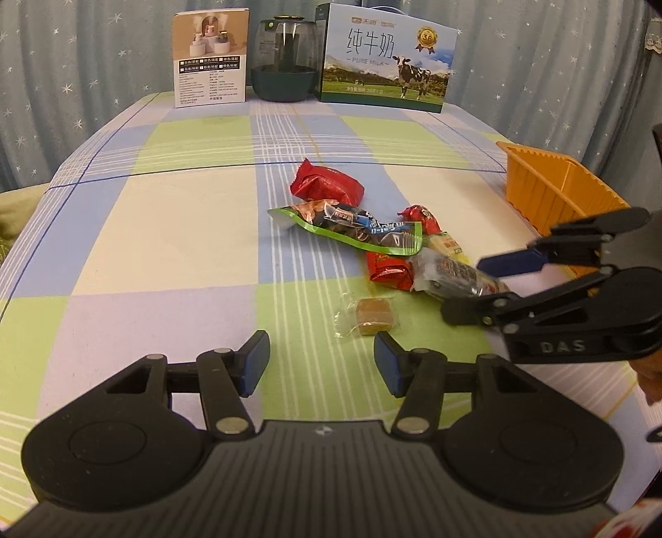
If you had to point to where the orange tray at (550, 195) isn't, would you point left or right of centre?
Left
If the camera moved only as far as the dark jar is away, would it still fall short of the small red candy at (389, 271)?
No
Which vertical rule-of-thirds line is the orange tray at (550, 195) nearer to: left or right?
Right
